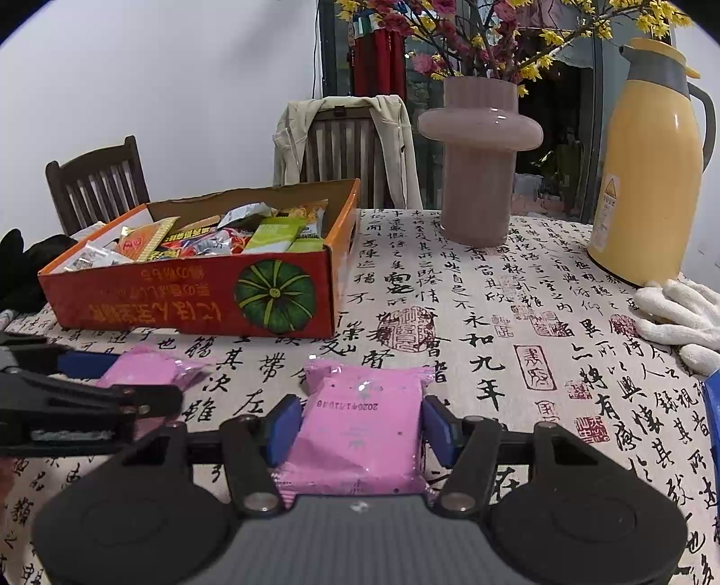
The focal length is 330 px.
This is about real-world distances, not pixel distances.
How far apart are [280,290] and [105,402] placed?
131 mm

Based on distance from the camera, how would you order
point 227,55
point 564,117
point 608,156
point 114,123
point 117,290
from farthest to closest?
point 564,117 > point 227,55 > point 114,123 > point 608,156 > point 117,290

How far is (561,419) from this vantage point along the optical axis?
167mm

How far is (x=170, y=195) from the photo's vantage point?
1.177m

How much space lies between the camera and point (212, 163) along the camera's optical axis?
4.814 ft

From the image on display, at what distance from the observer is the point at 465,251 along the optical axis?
0.362 meters

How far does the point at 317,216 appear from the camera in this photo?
38.0 cm

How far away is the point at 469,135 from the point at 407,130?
2.869 ft

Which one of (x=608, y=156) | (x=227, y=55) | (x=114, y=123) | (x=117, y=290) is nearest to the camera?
(x=117, y=290)

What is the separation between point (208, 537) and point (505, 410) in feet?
0.570

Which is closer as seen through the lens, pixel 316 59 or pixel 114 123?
pixel 114 123

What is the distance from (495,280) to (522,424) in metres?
0.175

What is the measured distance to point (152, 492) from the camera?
0.051m

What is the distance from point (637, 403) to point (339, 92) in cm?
184.9

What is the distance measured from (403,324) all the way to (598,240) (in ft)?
0.965

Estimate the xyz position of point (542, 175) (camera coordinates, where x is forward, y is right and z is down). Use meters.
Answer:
(2.965, 1.957, -1.605)

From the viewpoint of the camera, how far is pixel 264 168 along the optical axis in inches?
63.19

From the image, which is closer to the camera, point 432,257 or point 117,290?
point 117,290

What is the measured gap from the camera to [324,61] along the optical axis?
4.420 feet

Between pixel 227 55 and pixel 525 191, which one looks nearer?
pixel 227 55

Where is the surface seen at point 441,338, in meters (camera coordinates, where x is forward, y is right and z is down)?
(0.235, 0.057, 0.010)

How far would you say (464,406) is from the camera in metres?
0.183

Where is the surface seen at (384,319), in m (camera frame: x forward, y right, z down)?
(0.255, 0.018, -0.004)
